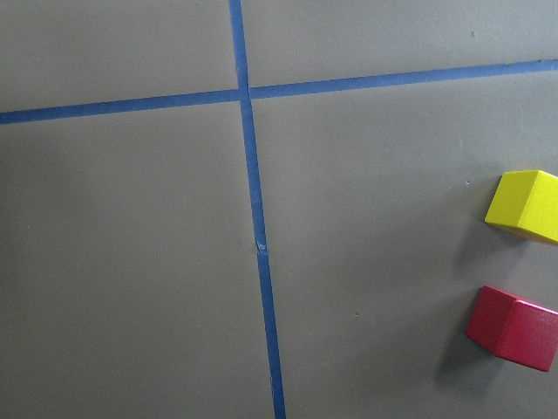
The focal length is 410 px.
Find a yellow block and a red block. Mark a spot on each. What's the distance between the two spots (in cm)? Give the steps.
Yellow block: pixel (524, 207), depth ~ 31.4 cm
Red block: pixel (510, 325), depth ~ 31.9 cm
Difference in the image plane ~ 9.3 cm
Depth difference = 31.9 - 31.4 = 0.5 cm
Straight-line distance = sqrt(difference in the image plane**2 + depth difference**2) = sqrt(9.3**2 + 0.5**2) = 9.3 cm
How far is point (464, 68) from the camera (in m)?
0.355
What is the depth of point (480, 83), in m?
0.357
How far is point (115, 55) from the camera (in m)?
0.338
